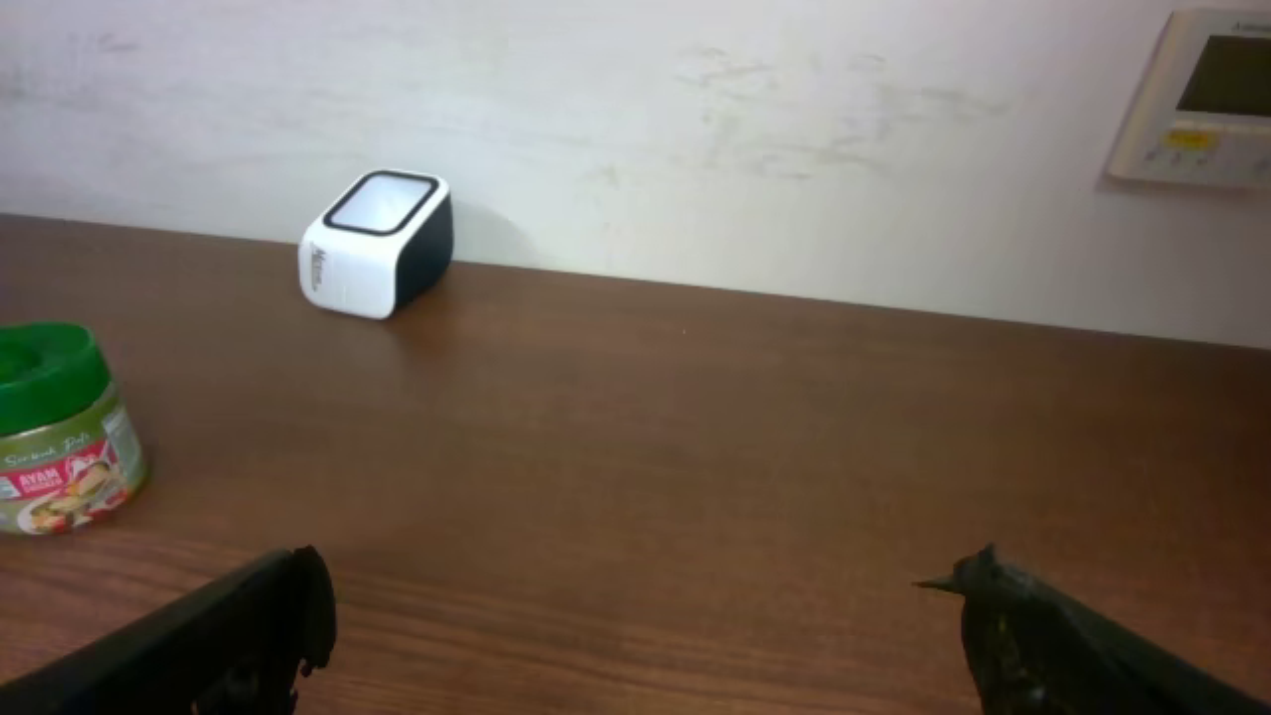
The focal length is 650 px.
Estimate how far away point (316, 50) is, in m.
0.560
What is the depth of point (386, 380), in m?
0.448
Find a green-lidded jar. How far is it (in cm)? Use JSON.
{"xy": [72, 465], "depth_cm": 29.6}
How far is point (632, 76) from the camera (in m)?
0.541
